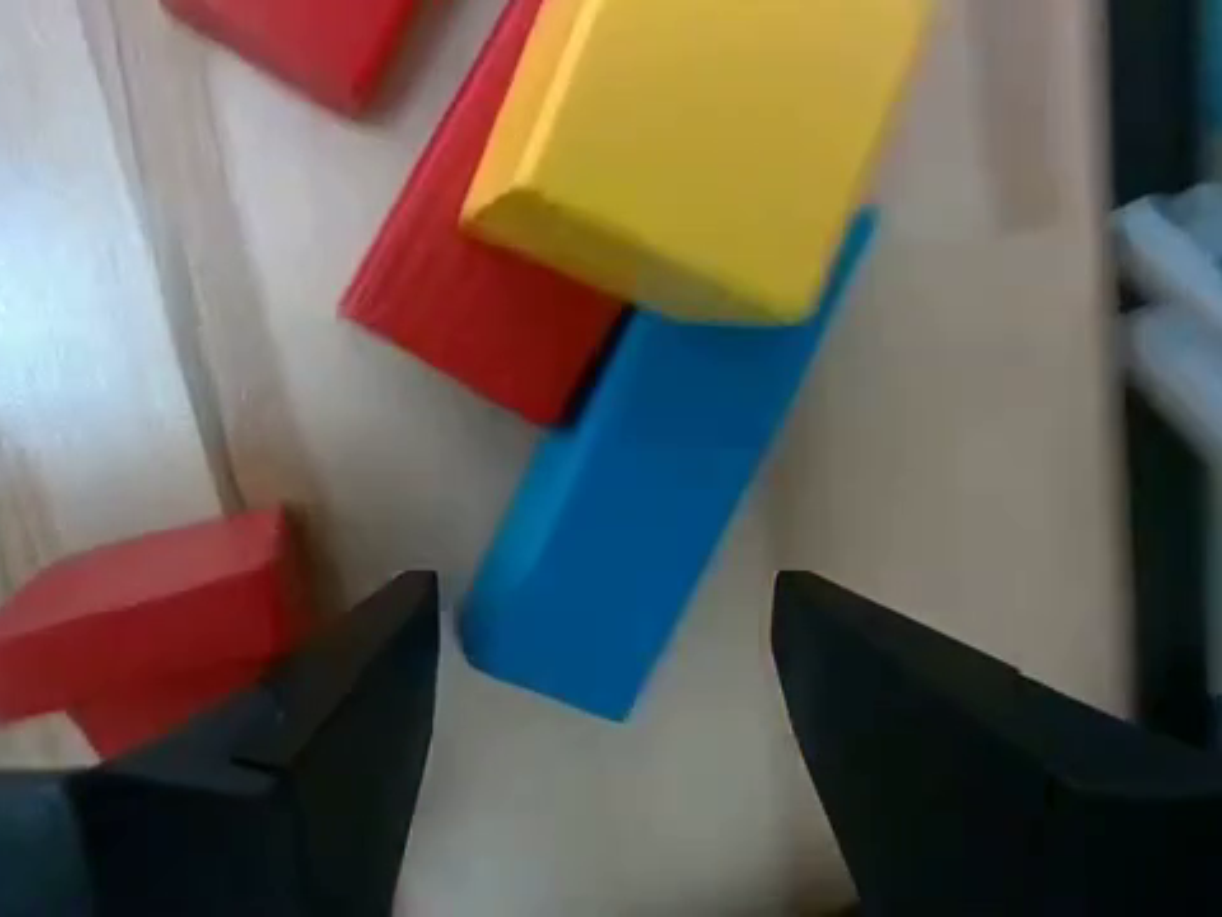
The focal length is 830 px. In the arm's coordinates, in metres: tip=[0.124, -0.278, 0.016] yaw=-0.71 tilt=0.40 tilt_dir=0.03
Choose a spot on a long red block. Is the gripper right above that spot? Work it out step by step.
Long red block: at (474, 268)
Going straight down, the gripper lands at: (598, 610)
Error right in the image: about -0.019 m
Error up in the image: about 0.043 m
Image right, in the arm's axes = (cos(yaw), sin(yaw)) = (cos(-0.71), sin(-0.71)) = (0.758, -0.652)
Image up, in the arm's axes = (-sin(yaw), cos(yaw)) = (0.652, 0.758)
Move = error right * image right + error up * image up = -0.019 * (0.758, -0.652) + 0.043 * (0.652, 0.758) = (0.014, 0.045) m
New position = tip + move = (0.124, -0.278) + (0.014, 0.045) = (0.138, -0.233) m
Distance to move = sqrt(0.014^2 + 0.045^2) = 0.047 m
Lined up (within 0.02 m)? 0.047 >= 0.02, so no
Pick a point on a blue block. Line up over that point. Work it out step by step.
Blue block: at (655, 497)
Going straight down, the gripper lands at: (598, 610)
Error right in the image: about 0.001 m
Error up in the image: about 0.017 m
Image right, in the arm's axes = (cos(yaw), sin(yaw)) = (cos(-0.71), sin(-0.71)) = (0.758, -0.652)
Image up, in the arm's axes = (-sin(yaw), cos(yaw)) = (0.652, 0.758)
Move = error right * image right + error up * image up = 0.001 * (0.758, -0.652) + 0.017 * (0.652, 0.758) = (0.012, 0.012) m
New position = tip + move = (0.124, -0.278) + (0.012, 0.012) = (0.136, -0.266) m
Distance to move = sqrt(0.012^2 + 0.012^2) = 0.017 m
Already lined up (within 0.02 m)? 0.017 < 0.02, so yes
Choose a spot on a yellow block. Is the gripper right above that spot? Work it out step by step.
Yellow block: at (691, 141)
Going straight down, the gripper lands at: (598, 610)
Error right in the image: about -0.009 m, after correcting for the viewing angle (in raw pixels, the point is right of the landing spot)
Error up in the image: about 0.049 m
Image right, in the arm's axes = (cos(yaw), sin(yaw)) = (cos(-0.71), sin(-0.71)) = (0.758, -0.652)
Image up, in the arm's axes = (-sin(yaw), cos(yaw)) = (0.652, 0.758)
Move = error right * image right + error up * image up = -0.009 * (0.758, -0.652) + 0.049 * (0.652, 0.758) = (0.025, 0.043) m
New position = tip + move = (0.124, -0.278) + (0.025, 0.043) = (0.149, -0.235) m
Distance to move = sqrt(0.025^2 + 0.043^2) = 0.050 m
Lined up (within 0.02 m)? 0.050 >= 0.02, so no
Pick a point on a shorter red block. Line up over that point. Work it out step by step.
Shorter red block: at (136, 625)
Going straight down, the gripper lands at: (598, 610)
Error right in the image: about -0.055 m
Error up in the image: about 0.007 m
Image right, in the arm's axes = (cos(yaw), sin(yaw)) = (cos(-0.71), sin(-0.71)) = (0.758, -0.652)
Image up, in the arm's axes = (-sin(yaw), cos(yaw)) = (0.652, 0.758)
Move = error right * image right + error up * image up = -0.055 * (0.758, -0.652) + 0.007 * (0.652, 0.758) = (-0.037, 0.041) m
New position = tip + move = (0.124, -0.278) + (-0.037, 0.041) = (0.087, -0.237) m
Distance to move = sqrt((-0.037)^2 + 0.041^2) = 0.055 m
Already lined up (within 0.02 m)? 0.055 >= 0.02, so no
